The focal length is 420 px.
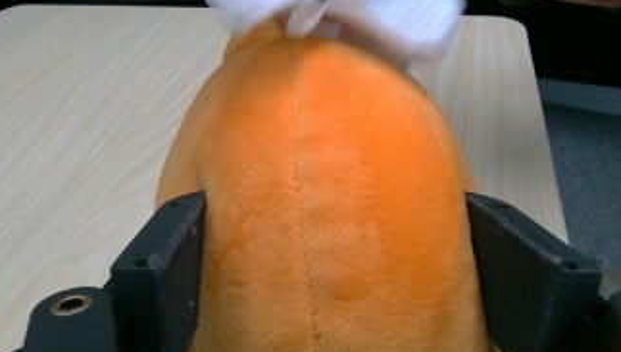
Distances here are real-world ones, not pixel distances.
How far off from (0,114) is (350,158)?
1.185 feet

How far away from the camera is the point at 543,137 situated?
10.58 inches

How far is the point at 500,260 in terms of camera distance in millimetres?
78

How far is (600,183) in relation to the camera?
1153 millimetres

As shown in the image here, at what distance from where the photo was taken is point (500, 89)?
311mm

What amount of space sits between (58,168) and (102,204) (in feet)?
0.187

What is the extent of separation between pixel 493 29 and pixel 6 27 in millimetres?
517

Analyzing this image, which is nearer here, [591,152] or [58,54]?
[58,54]

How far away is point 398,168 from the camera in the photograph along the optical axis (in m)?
0.084

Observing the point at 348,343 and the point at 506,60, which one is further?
the point at 506,60

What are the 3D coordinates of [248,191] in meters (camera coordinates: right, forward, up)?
(-0.012, 0.081, -0.003)

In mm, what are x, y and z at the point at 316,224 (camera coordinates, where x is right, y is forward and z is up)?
(1, 77, -9)

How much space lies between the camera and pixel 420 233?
79 millimetres

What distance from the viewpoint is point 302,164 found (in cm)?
8.1

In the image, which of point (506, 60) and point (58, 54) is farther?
point (58, 54)

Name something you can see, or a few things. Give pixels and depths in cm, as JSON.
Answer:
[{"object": "plush toy", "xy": [322, 201], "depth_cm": 7.8}]

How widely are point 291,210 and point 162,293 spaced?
2.7cm

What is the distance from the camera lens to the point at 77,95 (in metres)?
0.343
